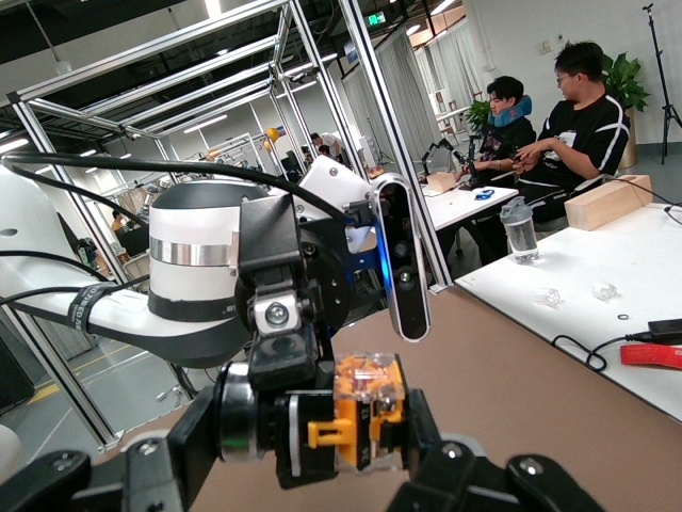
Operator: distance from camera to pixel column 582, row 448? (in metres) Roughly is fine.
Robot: 0.65 metres
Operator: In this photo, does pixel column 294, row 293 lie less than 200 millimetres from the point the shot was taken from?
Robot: Yes
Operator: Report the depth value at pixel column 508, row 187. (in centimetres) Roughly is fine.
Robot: 262 centimetres
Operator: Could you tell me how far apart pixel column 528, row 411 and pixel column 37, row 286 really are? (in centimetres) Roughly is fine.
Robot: 78 centimetres
